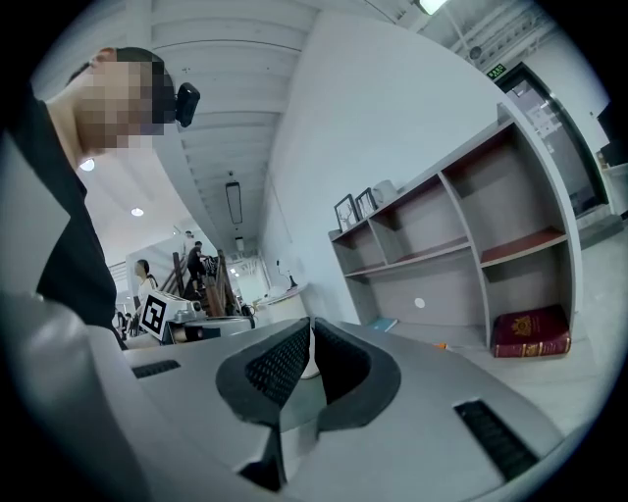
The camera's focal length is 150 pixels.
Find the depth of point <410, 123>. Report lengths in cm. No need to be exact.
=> 41 cm
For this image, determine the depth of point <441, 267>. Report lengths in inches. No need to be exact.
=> 18 in
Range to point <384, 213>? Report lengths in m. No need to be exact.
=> 0.58 m
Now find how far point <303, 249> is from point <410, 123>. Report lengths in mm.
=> 1340 mm
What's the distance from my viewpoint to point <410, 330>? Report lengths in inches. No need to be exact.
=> 22 in
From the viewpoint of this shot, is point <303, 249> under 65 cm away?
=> no
